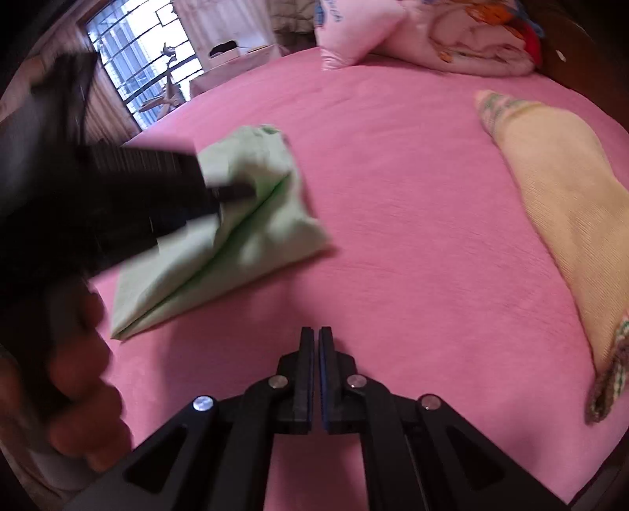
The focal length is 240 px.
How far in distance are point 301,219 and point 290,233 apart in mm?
12

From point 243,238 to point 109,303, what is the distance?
20.9 cm

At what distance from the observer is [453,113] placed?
0.262m

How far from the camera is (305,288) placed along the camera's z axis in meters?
0.160

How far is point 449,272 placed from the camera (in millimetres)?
139

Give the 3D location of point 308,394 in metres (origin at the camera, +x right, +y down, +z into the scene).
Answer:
(-0.002, 0.042, 0.075)

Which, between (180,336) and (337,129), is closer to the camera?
(180,336)

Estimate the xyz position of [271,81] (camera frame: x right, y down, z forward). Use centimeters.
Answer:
(-14.6, -63.4, 61.3)

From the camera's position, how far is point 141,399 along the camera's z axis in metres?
0.137

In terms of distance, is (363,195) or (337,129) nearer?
(363,195)

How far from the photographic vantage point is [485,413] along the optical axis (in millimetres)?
87

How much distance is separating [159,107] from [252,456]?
2.407m

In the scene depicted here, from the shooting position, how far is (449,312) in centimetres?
12.5

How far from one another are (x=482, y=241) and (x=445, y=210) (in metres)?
0.040

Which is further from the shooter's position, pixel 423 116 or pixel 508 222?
pixel 423 116

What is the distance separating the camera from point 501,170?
178 mm

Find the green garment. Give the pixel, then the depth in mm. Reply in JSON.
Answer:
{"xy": [236, 244], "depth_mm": 183}

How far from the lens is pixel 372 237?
6.68 inches
